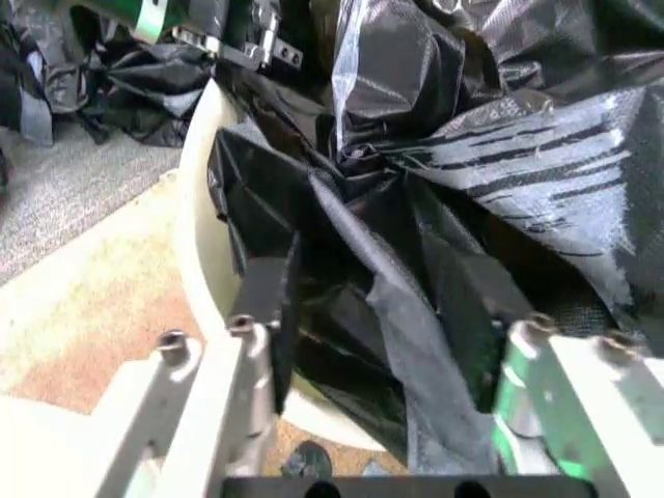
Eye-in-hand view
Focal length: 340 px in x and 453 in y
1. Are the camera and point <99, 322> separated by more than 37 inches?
Nope
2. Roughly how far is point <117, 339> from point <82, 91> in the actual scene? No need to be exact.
17 inches
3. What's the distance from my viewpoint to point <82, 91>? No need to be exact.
28 inches
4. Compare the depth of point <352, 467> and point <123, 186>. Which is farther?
Point <123, 186>
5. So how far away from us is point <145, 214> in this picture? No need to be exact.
27 inches
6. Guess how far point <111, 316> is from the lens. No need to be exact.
23 inches
